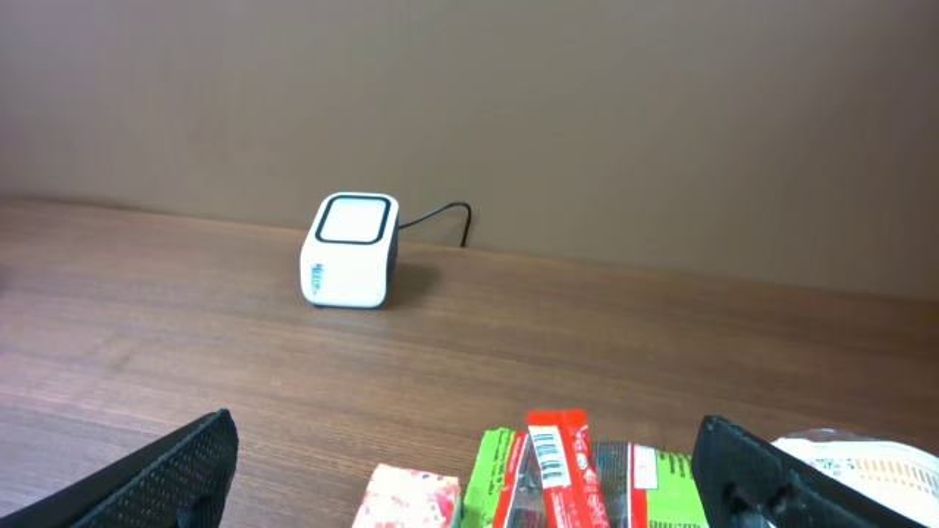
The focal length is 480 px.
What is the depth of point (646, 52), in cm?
50.7
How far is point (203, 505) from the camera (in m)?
0.08
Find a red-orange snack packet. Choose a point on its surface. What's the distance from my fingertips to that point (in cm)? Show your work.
Where the fingertips would meet: pixel (464, 437), depth ~ 9.5 cm
Red-orange snack packet: pixel (559, 431), depth ~ 26.0 cm
Ahead = object depth - fingertip depth = 26.0 - 9.5 = 16.5 cm
Right of the fingertips ~ 5.2 cm
Down from the fingertips ~ 5.8 cm
Distance = sqrt(ahead**2 + right**2 + down**2) = sqrt(16.5**2 + 5.2**2 + 5.8**2) = 18.2 cm
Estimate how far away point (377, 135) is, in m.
0.61
